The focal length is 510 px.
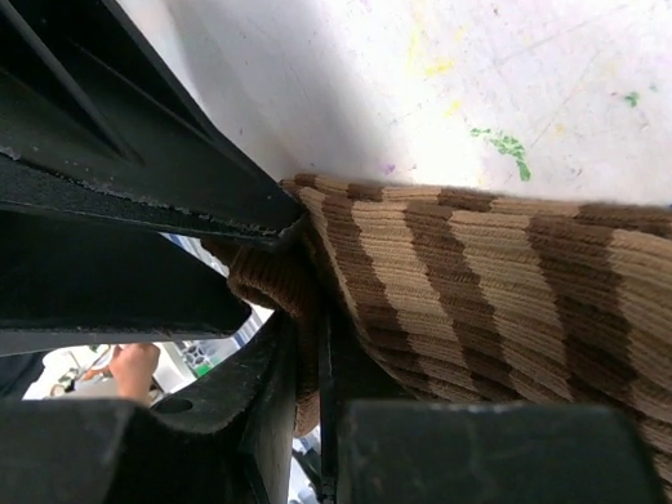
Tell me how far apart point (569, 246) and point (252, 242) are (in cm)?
6.3

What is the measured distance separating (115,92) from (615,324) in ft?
0.336

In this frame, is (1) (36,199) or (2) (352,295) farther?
(2) (352,295)

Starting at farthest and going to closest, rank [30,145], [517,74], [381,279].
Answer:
[381,279], [30,145], [517,74]

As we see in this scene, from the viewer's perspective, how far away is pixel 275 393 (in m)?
0.098

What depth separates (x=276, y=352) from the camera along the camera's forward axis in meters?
0.106

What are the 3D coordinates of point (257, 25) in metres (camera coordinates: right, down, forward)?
(-0.017, -0.048, 0.105)

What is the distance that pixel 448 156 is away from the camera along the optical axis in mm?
80

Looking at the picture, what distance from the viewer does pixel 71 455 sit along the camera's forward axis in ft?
0.111

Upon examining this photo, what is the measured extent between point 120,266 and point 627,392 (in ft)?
0.368

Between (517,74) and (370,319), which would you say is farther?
(370,319)

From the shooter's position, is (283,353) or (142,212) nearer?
(142,212)

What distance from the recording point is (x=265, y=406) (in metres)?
0.088

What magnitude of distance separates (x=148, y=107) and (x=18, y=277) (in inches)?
1.92

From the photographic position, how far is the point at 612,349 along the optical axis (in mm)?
66

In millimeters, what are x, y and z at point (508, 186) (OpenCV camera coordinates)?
(25, -9, 73)

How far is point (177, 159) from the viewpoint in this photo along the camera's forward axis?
0.102 metres

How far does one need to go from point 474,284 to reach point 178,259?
8.6 cm

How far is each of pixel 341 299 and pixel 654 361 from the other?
0.072 metres

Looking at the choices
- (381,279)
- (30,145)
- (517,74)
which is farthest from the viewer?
(381,279)

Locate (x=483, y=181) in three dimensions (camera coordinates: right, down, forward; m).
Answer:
(0.022, -0.011, 0.077)

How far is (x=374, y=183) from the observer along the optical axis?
103 millimetres

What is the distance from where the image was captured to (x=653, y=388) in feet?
0.207
